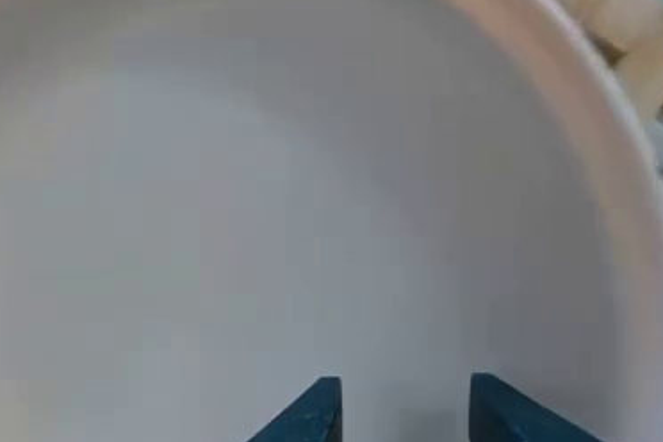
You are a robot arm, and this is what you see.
(1) how far should the hand go to the side and up or down to be in front of the pale pink round matte plate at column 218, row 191
A rough figure will do. Tell me briefly.
Solution: Shift 43mm left and 32mm up.
